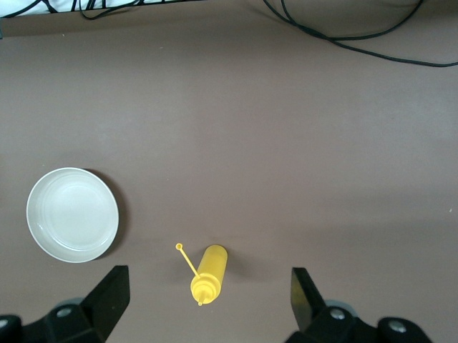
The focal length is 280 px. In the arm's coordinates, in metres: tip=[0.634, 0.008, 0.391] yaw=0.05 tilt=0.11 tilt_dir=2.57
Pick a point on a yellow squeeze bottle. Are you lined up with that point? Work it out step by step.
Yellow squeeze bottle: pixel (207, 270)
Spot straight below the gripper: (242, 193)
Offset right in the picture ~ -0.050 m
Offset up in the picture ~ -0.110 m
Picture right, in the arm's axes = (cos(yaw), sin(yaw)) = (cos(0.05), sin(0.05)) = (0.999, 0.050)
Picture up, in the arm's axes = (-sin(yaw), cos(yaw)) = (-0.050, 0.999)
Move = offset right * picture right + offset up * picture up = -0.050 * (0.999, 0.050) + (-0.110) * (-0.050, 0.999) = (-0.044, -0.112) m
Target = tip + move = (0.634, 0.008) + (-0.044, -0.112) = (0.590, -0.104) m
Distance to move = sqrt((-0.044)**2 + (-0.112)**2) = 0.120 m
Lined up (within 0.02 m)? 0.120 >= 0.02, so no
